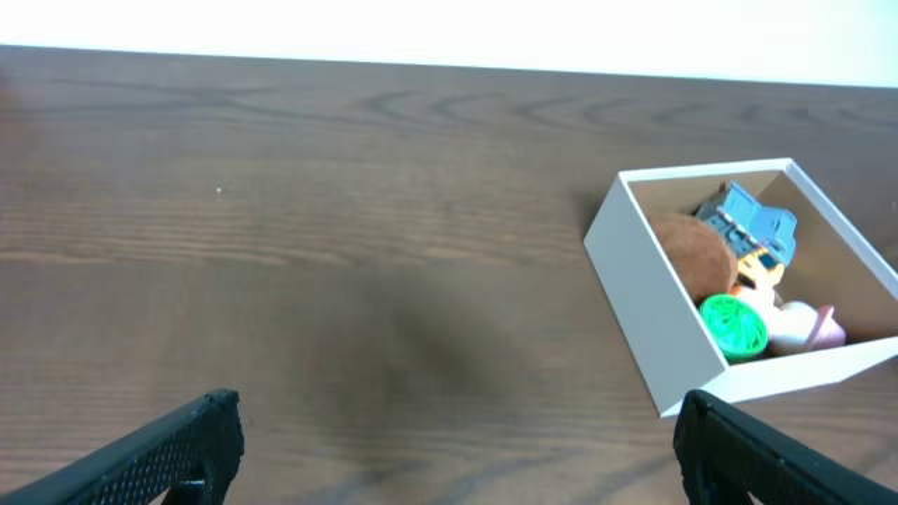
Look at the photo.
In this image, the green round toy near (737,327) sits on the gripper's right.
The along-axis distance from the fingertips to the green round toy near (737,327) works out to 21.6 cm.
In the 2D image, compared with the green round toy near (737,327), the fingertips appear lower.
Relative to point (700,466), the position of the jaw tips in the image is higher.
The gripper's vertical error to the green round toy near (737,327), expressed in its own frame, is 13.2 cm down.
